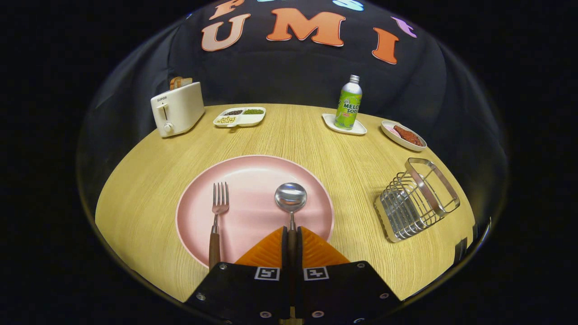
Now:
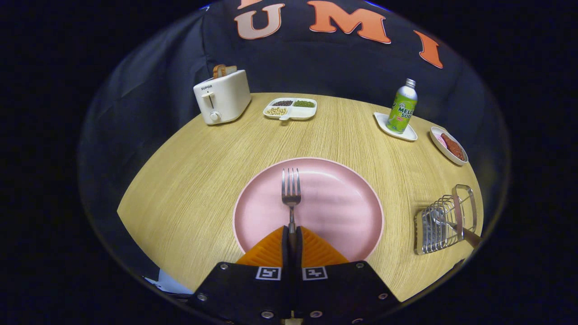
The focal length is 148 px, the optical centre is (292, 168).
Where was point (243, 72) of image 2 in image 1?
[197, 84]
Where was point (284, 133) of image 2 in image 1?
[231, 139]
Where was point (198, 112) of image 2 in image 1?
[155, 125]
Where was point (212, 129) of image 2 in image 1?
[166, 141]
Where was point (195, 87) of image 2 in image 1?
[152, 100]
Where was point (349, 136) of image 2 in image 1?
[294, 136]
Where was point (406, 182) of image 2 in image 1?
[359, 172]
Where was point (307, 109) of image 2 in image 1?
[256, 116]
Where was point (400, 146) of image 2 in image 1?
[349, 140]
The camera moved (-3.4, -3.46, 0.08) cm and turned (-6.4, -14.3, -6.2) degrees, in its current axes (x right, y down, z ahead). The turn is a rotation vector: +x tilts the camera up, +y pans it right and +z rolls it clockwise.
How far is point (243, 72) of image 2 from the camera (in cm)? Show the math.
Match in image 1: (197, 84)
Lens distortion: too large to triangulate
Estimated depth ≈ 36.4 cm
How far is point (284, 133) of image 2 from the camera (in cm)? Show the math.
Match in image 1: (231, 139)
Lens distortion: too large to triangulate
Estimated depth ≈ 34.0 cm
